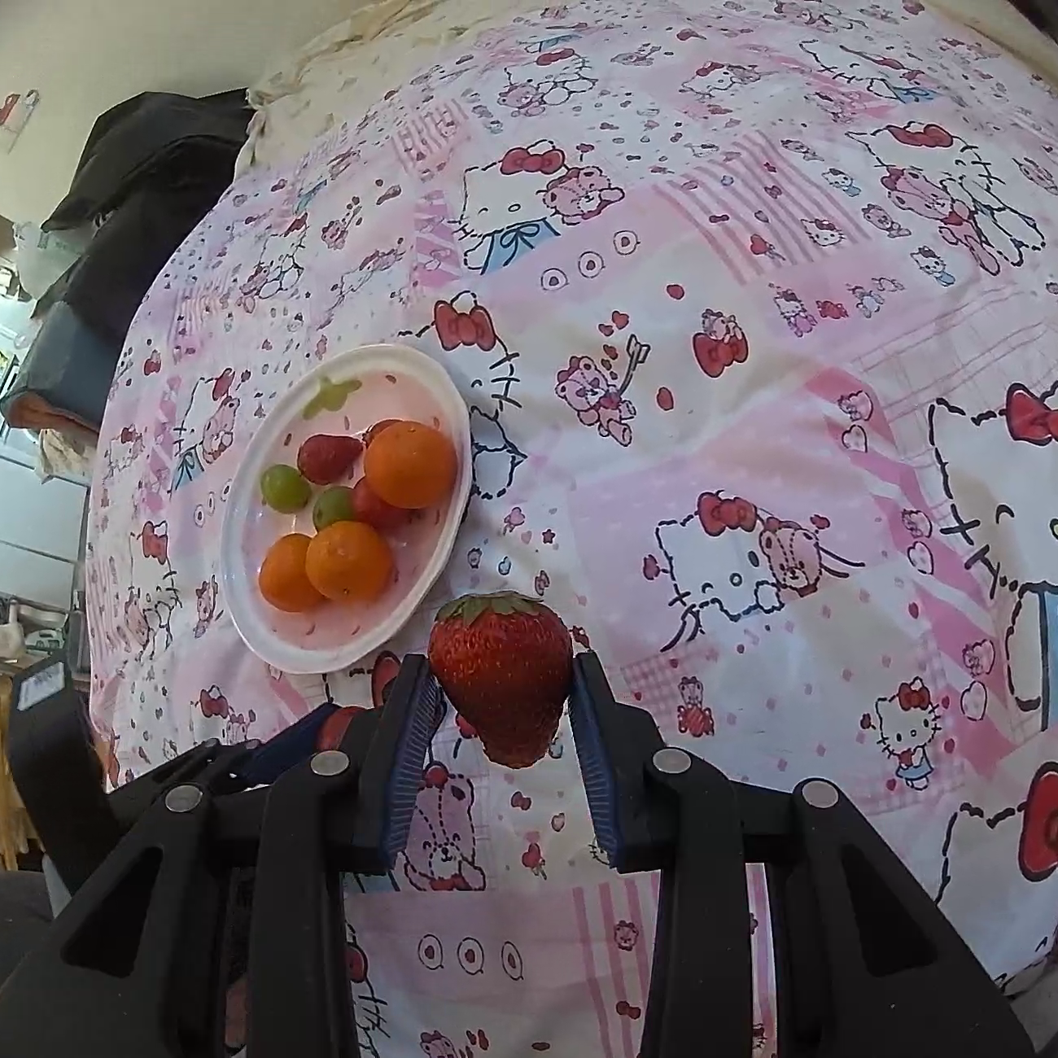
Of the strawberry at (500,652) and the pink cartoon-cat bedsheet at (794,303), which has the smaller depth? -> The strawberry
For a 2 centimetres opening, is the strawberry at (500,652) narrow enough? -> No
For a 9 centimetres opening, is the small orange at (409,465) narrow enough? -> Yes
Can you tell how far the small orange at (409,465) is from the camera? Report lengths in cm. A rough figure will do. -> 22 centimetres
